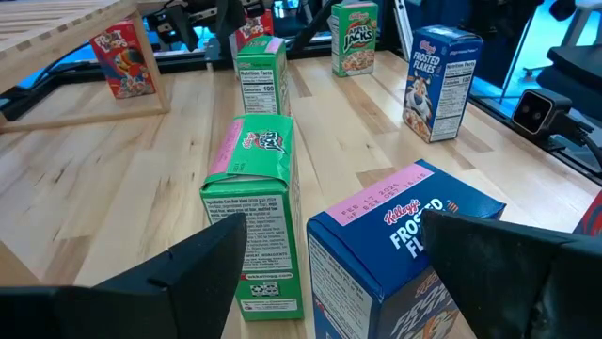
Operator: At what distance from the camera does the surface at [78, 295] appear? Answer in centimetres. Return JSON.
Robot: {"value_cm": 4.0}
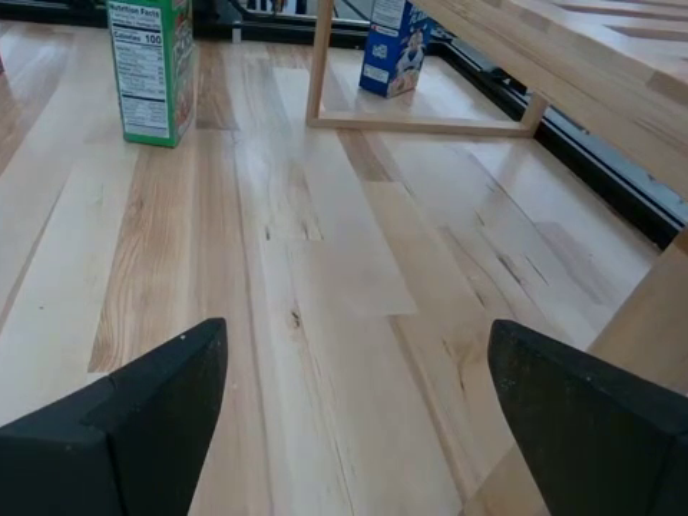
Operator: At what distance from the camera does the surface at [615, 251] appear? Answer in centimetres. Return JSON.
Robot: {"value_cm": 37.7}
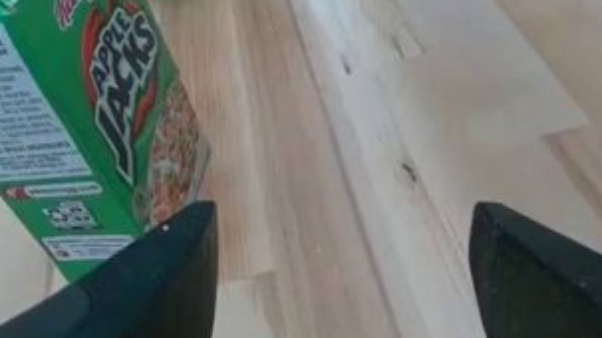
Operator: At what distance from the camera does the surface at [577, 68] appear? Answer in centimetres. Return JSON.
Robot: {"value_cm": 28.0}
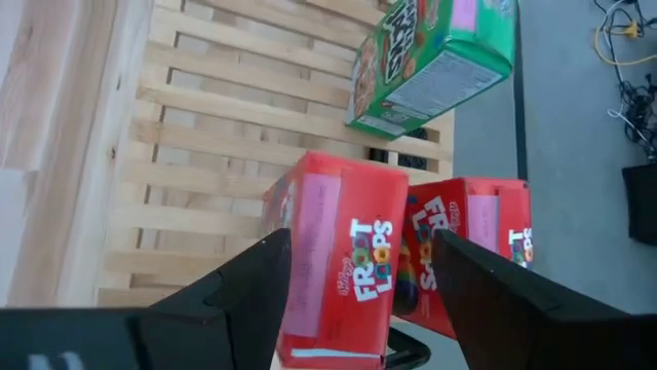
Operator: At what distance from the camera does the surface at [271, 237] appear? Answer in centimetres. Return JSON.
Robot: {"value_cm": 9.6}
